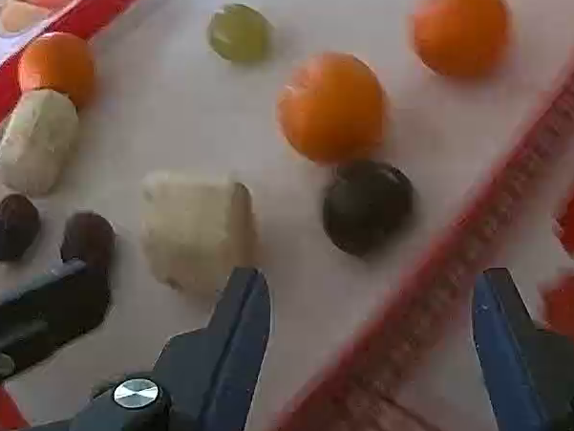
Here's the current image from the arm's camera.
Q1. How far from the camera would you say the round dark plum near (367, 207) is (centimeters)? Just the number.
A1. 16.4

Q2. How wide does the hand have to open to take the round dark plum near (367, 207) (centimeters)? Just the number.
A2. 2.9

